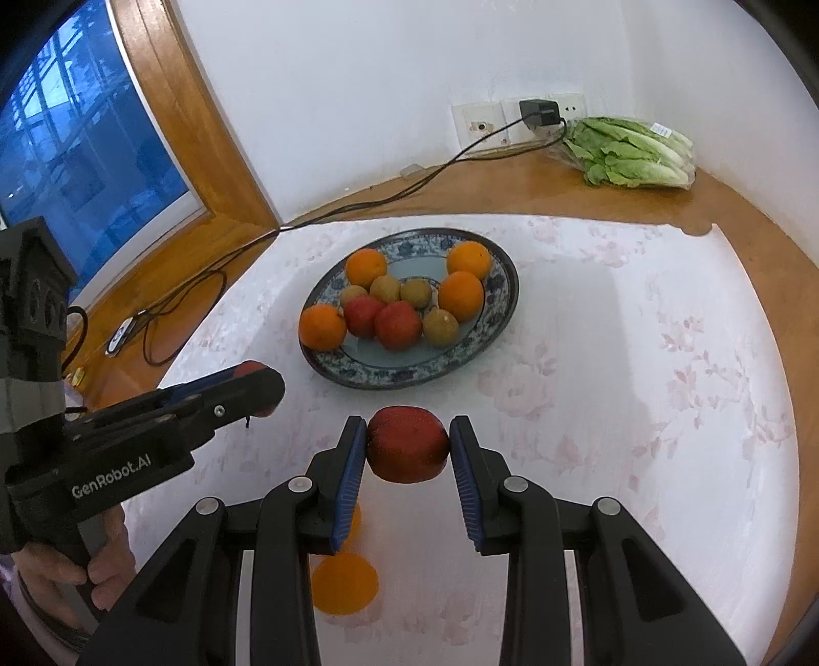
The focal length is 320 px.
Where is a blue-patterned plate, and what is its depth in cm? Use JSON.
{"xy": [359, 363], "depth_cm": 22.3}
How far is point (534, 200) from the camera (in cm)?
32.7
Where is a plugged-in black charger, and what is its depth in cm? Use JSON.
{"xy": [536, 111], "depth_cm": 35.7}
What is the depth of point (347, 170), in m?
0.450
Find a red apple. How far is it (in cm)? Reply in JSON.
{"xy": [408, 442], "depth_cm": 10.9}
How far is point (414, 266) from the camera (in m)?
0.280
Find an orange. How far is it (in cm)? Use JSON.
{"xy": [459, 292], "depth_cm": 20.7}
